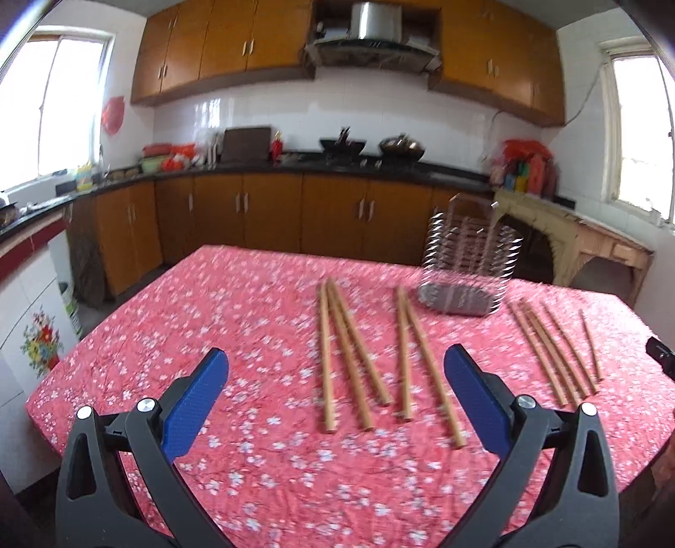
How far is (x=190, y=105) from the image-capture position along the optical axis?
169.7 cm

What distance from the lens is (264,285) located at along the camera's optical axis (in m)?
0.402

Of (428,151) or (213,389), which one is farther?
(428,151)

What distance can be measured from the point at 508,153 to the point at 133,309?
2.330 m

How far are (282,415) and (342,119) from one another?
1.988 m

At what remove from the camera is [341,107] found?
5.493 feet

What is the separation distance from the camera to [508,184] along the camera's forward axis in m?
1.618

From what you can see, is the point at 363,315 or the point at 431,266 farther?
the point at 431,266

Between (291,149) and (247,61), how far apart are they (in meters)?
0.801

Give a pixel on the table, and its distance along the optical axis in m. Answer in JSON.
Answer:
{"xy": [127, 358], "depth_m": 0.213}

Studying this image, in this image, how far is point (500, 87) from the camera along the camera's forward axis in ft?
3.809

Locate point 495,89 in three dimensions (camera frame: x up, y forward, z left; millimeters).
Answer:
(1246, 1174, -1072)

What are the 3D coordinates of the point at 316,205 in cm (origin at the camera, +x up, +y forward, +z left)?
(39.8, 146.2, 12.0)

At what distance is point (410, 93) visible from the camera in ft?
5.164

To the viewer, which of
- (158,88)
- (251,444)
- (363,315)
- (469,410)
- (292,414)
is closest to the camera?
(469,410)

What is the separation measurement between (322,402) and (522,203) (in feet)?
4.158

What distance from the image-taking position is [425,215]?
1.430 metres

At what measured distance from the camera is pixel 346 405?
21.4 cm

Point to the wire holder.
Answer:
[468, 270]
